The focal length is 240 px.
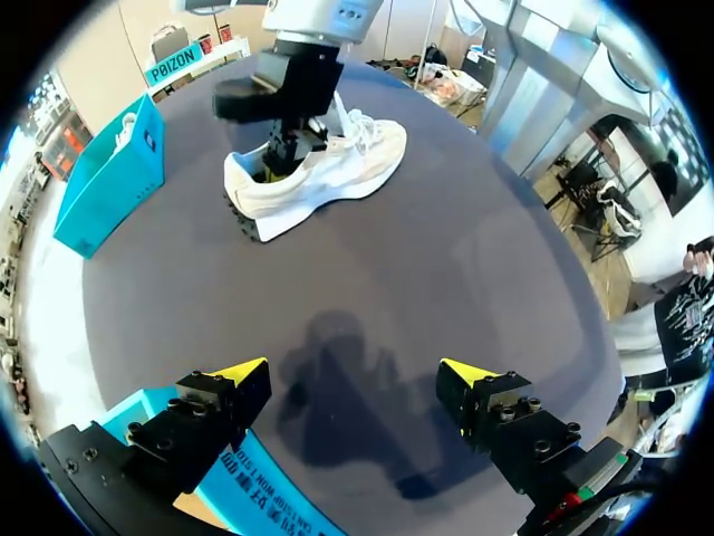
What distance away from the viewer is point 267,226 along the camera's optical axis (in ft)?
0.949

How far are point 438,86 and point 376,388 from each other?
243.9cm

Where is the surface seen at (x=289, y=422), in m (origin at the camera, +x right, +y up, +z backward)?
(-0.079, -0.178, -0.235)

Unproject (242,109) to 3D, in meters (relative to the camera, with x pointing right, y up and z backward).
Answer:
(-0.094, 0.137, -0.146)

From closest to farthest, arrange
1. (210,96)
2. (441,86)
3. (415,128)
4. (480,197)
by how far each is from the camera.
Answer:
(480,197)
(415,128)
(210,96)
(441,86)

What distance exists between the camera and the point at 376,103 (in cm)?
43.2

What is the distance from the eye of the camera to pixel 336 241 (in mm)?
313

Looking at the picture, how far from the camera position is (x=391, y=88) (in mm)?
465

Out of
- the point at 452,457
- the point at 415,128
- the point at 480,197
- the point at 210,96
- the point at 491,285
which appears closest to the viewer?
the point at 452,457

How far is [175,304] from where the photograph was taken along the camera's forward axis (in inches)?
10.73

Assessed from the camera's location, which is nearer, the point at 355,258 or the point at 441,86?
the point at 355,258

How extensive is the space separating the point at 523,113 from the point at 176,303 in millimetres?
938

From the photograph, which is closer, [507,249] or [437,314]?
[437,314]

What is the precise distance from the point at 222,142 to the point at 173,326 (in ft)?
1.217

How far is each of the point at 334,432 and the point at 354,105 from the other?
59.2 centimetres

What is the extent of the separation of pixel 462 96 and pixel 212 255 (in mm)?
2426

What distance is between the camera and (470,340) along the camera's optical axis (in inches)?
10.91

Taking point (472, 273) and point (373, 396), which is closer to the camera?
point (373, 396)

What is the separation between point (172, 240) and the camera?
305 mm

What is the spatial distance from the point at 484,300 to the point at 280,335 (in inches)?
10.88

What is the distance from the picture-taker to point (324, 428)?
0.236 metres

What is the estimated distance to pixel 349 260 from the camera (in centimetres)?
30.5

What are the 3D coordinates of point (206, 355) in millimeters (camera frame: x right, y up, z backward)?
(-196, -108, -254)
